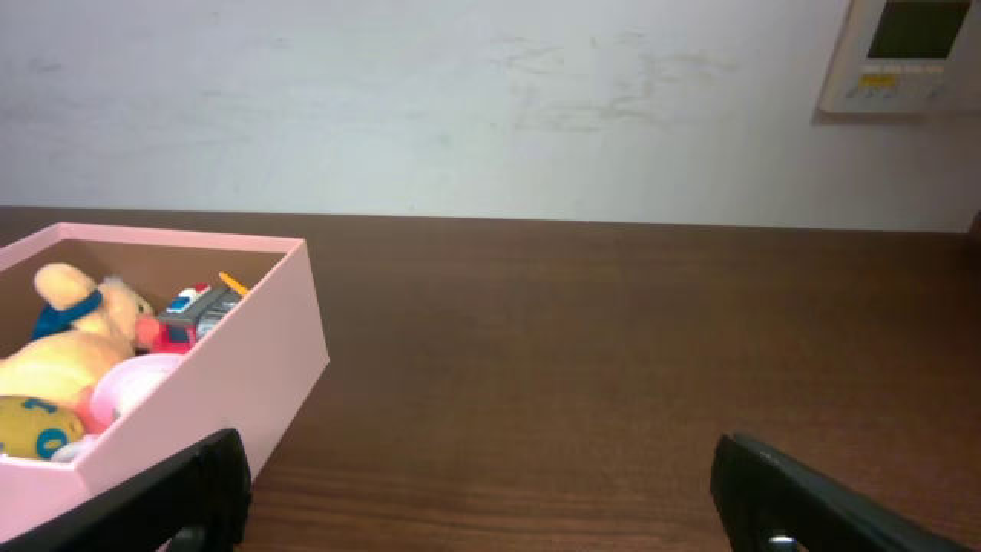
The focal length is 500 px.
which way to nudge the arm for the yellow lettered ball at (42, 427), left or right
left
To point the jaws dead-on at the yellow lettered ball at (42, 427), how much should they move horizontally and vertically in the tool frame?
222 mm left; 100 mm down
